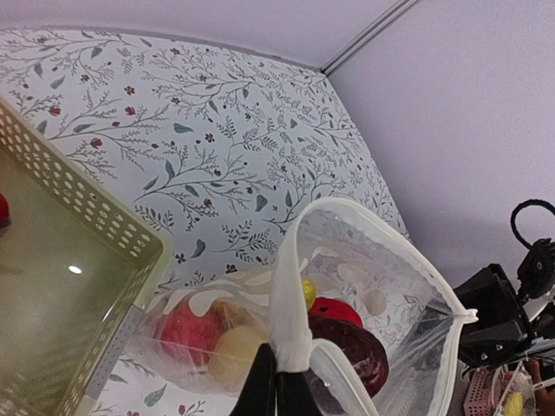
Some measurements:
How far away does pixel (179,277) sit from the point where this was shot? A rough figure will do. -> 0.32 m, roughly.
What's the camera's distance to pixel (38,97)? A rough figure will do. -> It's about 0.28 m away.
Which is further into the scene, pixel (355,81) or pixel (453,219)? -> Pixel (355,81) is more distant.
